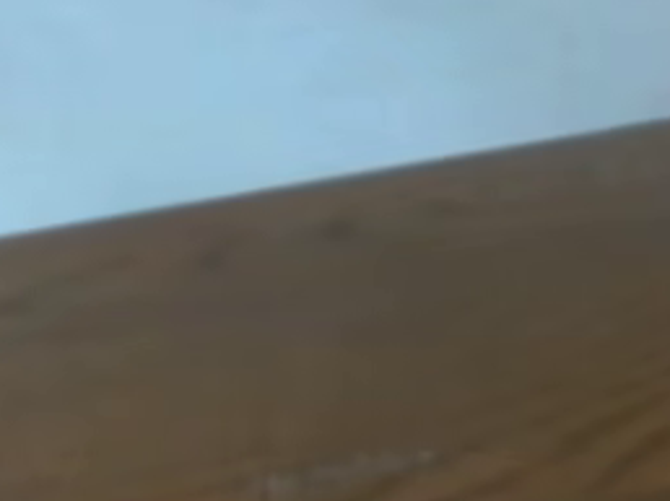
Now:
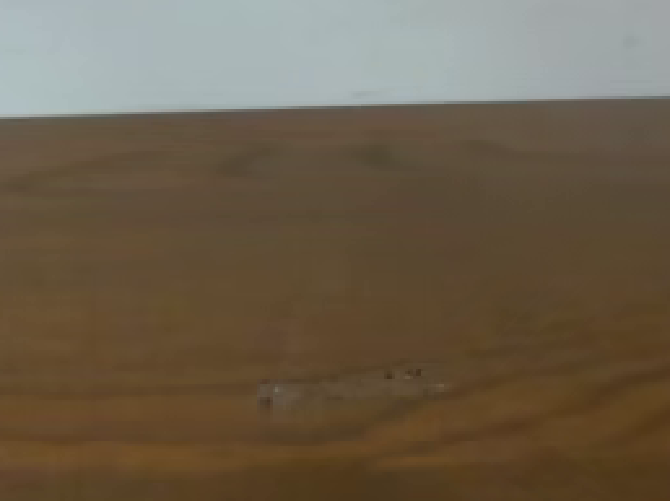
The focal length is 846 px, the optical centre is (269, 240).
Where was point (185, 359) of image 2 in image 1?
[183, 461]
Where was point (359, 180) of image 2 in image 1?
[328, 255]
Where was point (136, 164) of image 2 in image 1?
[116, 269]
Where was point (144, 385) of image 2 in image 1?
[147, 493]
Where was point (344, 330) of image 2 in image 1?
[329, 411]
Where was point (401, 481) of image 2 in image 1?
out of view
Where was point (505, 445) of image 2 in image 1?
out of view
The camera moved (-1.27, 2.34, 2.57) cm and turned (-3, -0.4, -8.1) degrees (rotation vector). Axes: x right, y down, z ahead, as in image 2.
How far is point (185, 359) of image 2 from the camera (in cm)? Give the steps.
In image 1: (183, 461)
Lens distortion: small
Corrected for the turn = (183, 461) rotated by (3, 0.4, 8.1) degrees = (163, 401)
Shift in y = 401 − 359 = 42 px
Pixels from centre = 401 − 240 = 161 px
Depth = (focal length × move down − pixels from centre × move ahead) / shift = (846 × 2.34 − 161 × 2.57) / 42 = (1979.64 − 413.77) / 42 = 1565.87 / 42 = 37.3 cm
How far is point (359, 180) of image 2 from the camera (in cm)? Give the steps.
In image 1: (328, 255)
Lens distortion: small
Corrected for the turn = (328, 255) rotated by (3, 0.4, 8.1) degrees = (334, 219)
Shift in y = 219 − 180 = 39 px
Pixels from centre = 219 − 240 = -21 px
Depth = (focal length × move down − pixels from centre × move ahead) / shift = (846 × 2.34 − (-21) × 2.57) / 39 = (1979.64 − (-53.97)) / 39 = 2033.61 / 39 = 52.1 cm
